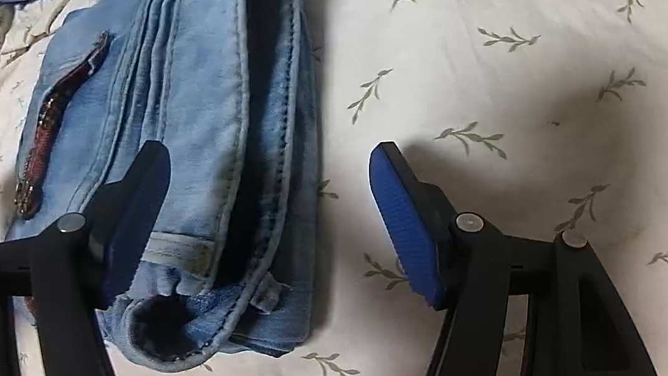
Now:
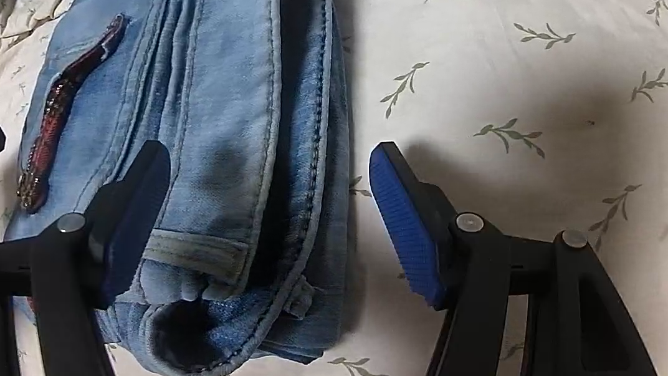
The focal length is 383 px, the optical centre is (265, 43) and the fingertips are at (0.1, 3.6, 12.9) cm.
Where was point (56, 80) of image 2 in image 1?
[47, 94]
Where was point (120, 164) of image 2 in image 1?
[107, 171]
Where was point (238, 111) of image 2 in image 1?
[210, 120]
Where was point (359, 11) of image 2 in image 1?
[330, 21]
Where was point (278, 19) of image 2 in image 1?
[245, 34]
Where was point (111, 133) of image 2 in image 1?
[98, 142]
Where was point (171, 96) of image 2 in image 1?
[151, 107]
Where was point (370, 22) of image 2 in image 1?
[340, 31]
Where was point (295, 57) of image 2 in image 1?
[263, 68]
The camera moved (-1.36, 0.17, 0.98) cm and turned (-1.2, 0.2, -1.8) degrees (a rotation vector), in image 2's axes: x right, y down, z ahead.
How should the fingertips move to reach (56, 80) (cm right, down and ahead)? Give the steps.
Match in image 1: (47, 94)
Lens distortion: too large to triangulate
Depth by eye ≈ 17.9 cm
Right of the camera ≈ -11.0 cm
Down from the camera ≈ 1.9 cm
From the fingertips = (right, down, depth) − fingertips = (-11.0, 1.9, 17.9) − (0.1, 3.6, 12.9) = (-11.1, -1.7, 5.0) cm
Would closing now pinch that exact spot? no
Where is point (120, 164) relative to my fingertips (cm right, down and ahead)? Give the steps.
Match in image 1: (107, 171)
Lens distortion: too large to triangulate
Depth by eye ≈ 15.3 cm
Right of the camera ≈ -6.4 cm
Down from the camera ≈ 5.3 cm
From the fingertips = (right, down, depth) − fingertips = (-6.4, 5.3, 15.3) − (0.1, 3.6, 12.9) = (-6.5, 1.7, 2.4) cm
Would closing now pinch that exact spot? no
